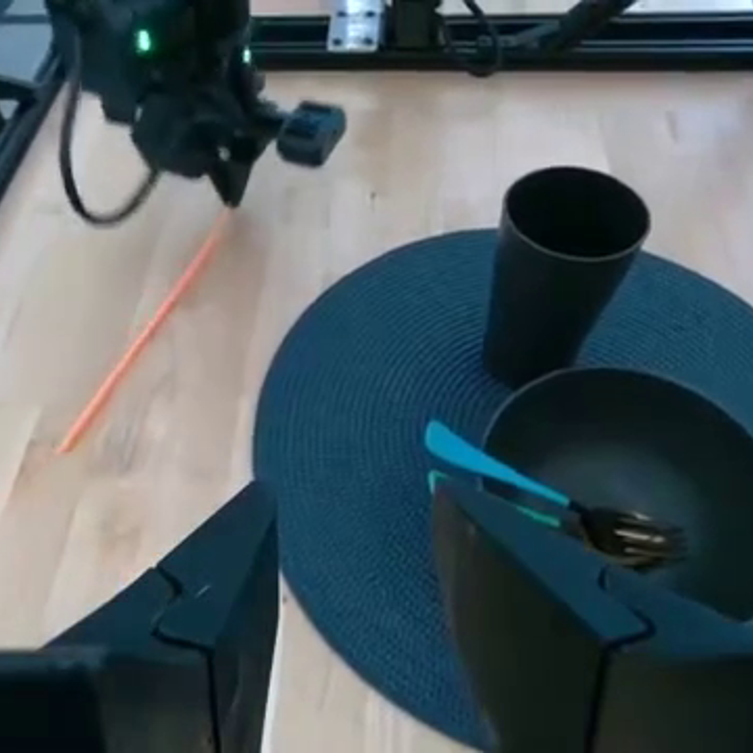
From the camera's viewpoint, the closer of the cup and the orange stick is the cup.
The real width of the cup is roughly three inches.
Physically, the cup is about five inches in length.
